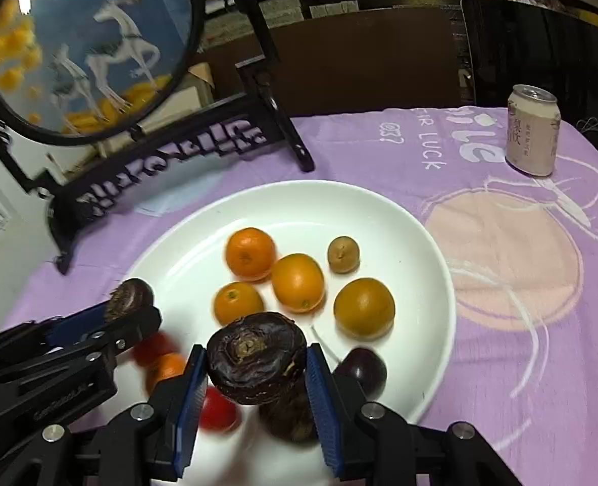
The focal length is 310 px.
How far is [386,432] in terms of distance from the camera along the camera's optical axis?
0.220ft

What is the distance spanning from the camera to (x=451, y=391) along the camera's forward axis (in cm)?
15.2

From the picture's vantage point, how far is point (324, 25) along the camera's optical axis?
31.80 inches

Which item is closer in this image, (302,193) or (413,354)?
(413,354)

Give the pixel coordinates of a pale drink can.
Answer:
(534, 129)

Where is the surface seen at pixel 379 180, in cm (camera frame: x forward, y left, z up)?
(31.9, -8.6, 6.7)

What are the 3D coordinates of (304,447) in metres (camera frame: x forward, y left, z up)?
(0.139, -0.006, -0.107)

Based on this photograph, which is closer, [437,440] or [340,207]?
[437,440]

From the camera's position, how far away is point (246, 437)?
0.502 ft

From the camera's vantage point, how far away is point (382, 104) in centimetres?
92.9

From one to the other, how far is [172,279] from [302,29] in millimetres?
930

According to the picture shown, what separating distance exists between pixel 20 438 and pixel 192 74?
3.733 ft

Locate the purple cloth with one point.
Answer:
[566, 349]

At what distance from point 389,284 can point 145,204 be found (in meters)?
0.373

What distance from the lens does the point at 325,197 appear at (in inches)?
10.54

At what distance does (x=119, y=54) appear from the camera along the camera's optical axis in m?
0.274

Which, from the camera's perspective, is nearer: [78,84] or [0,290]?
[78,84]

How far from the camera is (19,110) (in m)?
0.253

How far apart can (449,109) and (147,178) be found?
0.462 metres
